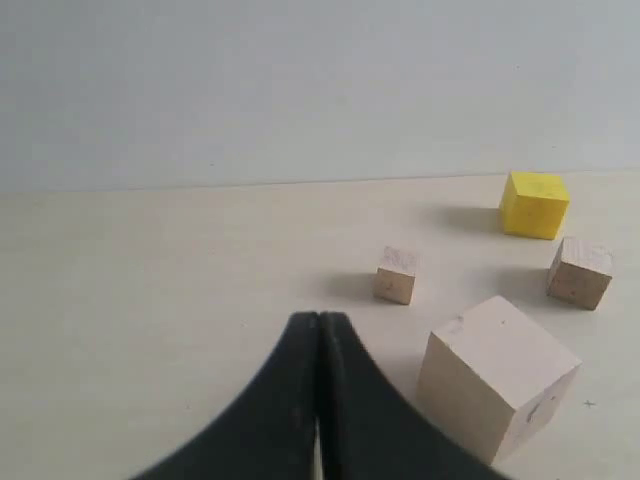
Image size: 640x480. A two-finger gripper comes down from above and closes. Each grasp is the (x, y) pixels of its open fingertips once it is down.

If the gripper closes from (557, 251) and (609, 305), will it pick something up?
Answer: Yes

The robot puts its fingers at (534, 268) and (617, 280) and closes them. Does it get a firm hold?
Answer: Yes

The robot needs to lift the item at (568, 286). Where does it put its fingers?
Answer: [[542, 264], [613, 287]]

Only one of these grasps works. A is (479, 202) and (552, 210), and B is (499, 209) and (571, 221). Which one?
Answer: B

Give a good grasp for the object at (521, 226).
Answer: [[498, 191], [565, 222]]

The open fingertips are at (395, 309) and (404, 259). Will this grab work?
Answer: Yes

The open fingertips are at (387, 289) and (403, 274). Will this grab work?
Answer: No

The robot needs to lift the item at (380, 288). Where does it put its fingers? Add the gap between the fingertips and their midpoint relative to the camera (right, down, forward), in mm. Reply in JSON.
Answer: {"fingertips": [[369, 274], [424, 289]], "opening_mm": 60, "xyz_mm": [84, 69, 529]}

